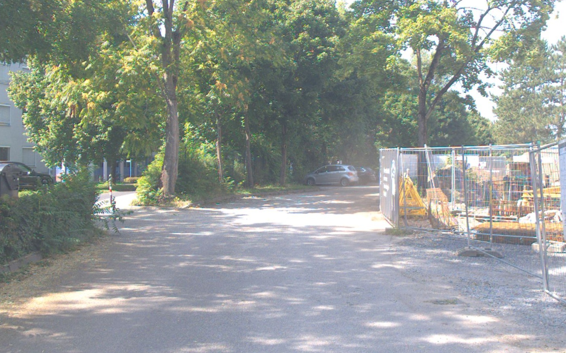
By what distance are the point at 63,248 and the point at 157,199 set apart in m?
11.3

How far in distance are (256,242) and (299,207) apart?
989 centimetres

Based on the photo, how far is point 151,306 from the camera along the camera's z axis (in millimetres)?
7385

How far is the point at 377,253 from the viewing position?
12258mm

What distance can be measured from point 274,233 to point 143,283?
6.88 metres

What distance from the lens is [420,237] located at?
15.1m

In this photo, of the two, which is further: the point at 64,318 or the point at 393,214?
the point at 393,214

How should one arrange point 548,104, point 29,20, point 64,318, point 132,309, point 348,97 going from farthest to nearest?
point 548,104 → point 348,97 → point 29,20 → point 132,309 → point 64,318

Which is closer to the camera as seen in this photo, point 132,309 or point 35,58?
point 132,309

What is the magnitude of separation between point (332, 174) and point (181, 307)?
42.4m

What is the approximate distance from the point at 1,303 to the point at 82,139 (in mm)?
29697

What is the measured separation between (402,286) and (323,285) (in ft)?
3.58

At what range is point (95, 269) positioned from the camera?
9.90 metres

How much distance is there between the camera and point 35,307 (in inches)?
279

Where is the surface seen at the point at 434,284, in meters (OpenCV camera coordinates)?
(2.18, 1.48, 9.37)

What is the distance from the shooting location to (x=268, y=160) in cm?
4513

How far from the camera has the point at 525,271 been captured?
10715 millimetres

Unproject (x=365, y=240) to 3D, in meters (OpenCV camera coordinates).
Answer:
(1.82, 1.34, 14.35)

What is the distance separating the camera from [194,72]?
26419 mm

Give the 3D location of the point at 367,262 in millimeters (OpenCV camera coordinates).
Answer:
(1448, 1397, 11149)

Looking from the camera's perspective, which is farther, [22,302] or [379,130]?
[379,130]

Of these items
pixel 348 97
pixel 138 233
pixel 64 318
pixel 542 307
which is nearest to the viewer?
pixel 64 318

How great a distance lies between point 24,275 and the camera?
889cm
